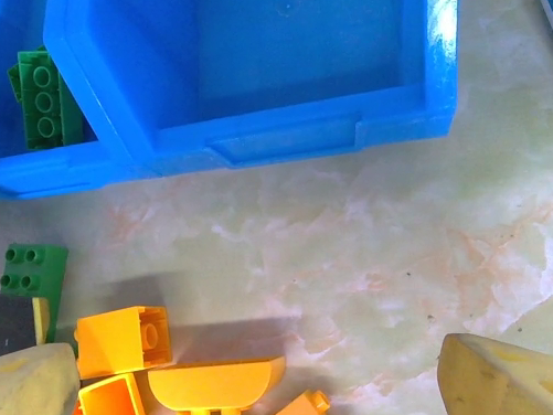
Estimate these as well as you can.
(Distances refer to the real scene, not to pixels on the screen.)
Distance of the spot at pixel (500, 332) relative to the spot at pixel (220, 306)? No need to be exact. 6 inches.
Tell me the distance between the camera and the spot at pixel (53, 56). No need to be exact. 7 inches.
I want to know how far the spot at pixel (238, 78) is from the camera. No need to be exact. 11 inches.
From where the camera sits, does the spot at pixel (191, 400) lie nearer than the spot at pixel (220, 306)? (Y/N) Y.
